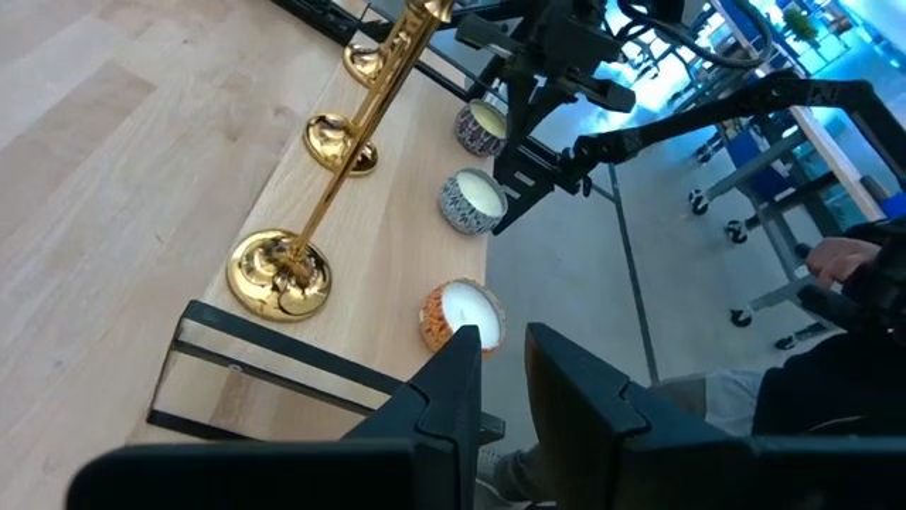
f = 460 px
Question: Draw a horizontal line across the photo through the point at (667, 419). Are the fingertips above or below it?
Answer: above

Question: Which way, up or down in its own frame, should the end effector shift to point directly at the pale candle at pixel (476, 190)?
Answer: down

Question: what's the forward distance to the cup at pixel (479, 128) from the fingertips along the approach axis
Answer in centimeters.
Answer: 42.1 cm

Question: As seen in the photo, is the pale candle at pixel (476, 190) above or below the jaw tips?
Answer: above

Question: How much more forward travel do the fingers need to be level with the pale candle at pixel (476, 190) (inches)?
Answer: 12.9 in

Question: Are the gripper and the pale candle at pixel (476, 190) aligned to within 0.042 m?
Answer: yes

